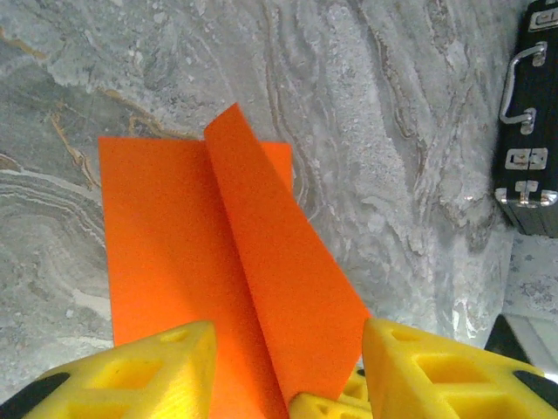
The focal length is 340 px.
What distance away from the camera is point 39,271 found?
11.3 cm

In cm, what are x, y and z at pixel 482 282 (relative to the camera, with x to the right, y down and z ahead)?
(27.7, 10.0, 47.1)

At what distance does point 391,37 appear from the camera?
250 millimetres

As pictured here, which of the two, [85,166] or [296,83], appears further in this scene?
[296,83]

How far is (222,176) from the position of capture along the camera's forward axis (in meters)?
0.132

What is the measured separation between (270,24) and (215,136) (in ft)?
0.259

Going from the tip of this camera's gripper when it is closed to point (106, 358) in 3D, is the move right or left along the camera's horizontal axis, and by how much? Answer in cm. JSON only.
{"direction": "left", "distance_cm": 3.7}

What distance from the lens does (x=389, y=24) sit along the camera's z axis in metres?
0.245

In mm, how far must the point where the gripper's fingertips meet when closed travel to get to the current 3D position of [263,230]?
49

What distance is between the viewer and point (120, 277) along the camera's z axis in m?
0.131

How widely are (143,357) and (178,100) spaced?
104mm

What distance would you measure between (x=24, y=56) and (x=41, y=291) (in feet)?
0.248

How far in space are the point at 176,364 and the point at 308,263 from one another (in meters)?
0.077

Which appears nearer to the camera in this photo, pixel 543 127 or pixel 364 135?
pixel 364 135

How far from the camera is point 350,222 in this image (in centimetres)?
23.6

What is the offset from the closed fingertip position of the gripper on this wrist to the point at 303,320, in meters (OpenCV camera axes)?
(0.008, 0.013, 0.055)

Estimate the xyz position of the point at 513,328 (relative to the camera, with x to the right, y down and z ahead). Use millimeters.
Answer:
(102, 52, 149)

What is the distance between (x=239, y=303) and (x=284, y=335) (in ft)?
0.094

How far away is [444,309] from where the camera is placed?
37.8 centimetres

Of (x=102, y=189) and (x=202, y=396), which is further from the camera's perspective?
(x=102, y=189)

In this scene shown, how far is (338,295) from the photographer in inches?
5.40

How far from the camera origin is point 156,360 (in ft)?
0.229

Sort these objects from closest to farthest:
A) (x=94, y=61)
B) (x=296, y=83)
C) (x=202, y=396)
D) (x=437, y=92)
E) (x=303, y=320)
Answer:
(x=202, y=396), (x=94, y=61), (x=303, y=320), (x=296, y=83), (x=437, y=92)

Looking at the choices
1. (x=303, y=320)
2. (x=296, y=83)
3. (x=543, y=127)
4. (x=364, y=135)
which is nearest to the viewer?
(x=303, y=320)

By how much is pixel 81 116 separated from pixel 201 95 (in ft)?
0.163

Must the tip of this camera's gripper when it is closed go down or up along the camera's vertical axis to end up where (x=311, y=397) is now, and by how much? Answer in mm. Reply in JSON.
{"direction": "down", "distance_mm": 57}

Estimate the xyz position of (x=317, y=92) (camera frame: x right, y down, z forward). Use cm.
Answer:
(2.0, -6.8, 20.0)
